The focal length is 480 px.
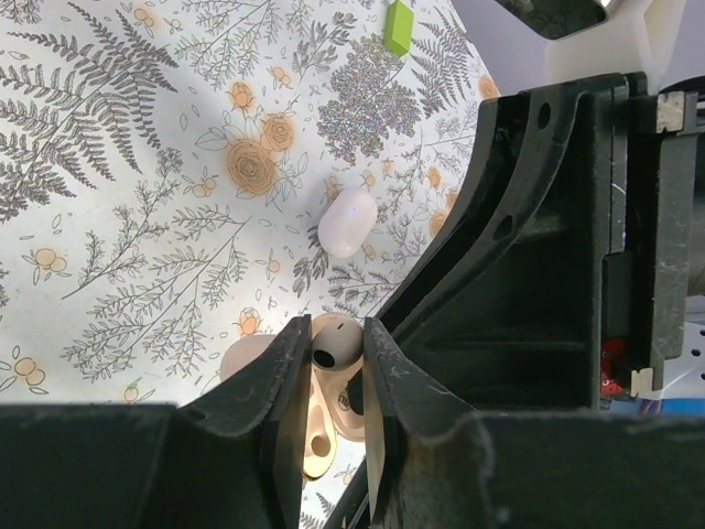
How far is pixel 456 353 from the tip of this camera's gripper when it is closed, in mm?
42

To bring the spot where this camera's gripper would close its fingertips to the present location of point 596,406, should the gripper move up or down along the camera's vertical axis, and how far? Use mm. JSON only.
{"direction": "down", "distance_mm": 24}

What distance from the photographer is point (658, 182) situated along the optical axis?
128mm

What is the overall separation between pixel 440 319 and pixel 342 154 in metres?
0.292

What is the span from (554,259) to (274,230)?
0.250m

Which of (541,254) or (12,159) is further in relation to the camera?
(12,159)

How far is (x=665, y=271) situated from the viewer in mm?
136

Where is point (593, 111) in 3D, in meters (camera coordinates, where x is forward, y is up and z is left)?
(0.126, 0.040, -0.064)

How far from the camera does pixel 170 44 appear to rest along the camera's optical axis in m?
0.330

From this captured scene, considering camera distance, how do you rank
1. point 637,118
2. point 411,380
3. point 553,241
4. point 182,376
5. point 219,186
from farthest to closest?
point 219,186
point 182,376
point 553,241
point 637,118
point 411,380

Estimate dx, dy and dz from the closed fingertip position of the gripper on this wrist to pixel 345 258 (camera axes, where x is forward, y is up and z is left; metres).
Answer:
(0.257, 0.025, 0.001)

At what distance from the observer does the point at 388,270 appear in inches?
17.20

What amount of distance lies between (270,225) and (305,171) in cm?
6.0

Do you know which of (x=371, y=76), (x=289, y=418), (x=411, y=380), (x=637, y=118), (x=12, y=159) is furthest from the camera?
(x=371, y=76)

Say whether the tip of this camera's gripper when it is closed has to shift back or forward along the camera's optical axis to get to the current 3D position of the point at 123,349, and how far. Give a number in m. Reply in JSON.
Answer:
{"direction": "forward", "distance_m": 0.134}

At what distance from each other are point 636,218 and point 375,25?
16.03 inches

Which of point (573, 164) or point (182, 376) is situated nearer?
point (573, 164)

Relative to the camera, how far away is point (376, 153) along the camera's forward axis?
44.8 centimetres

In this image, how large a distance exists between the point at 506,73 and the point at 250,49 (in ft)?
1.219

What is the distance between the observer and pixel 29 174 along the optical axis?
264 mm

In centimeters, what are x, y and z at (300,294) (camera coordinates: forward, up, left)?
(37.1, -2.4, 4.1)

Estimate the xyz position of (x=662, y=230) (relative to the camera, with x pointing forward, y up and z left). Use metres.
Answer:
(0.132, 0.009, -0.086)

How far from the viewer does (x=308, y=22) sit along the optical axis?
41.7cm

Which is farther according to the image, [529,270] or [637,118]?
[529,270]

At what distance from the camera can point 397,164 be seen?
46.4 cm

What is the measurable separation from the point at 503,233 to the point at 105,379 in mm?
244

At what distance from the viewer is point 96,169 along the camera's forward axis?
28.8 centimetres
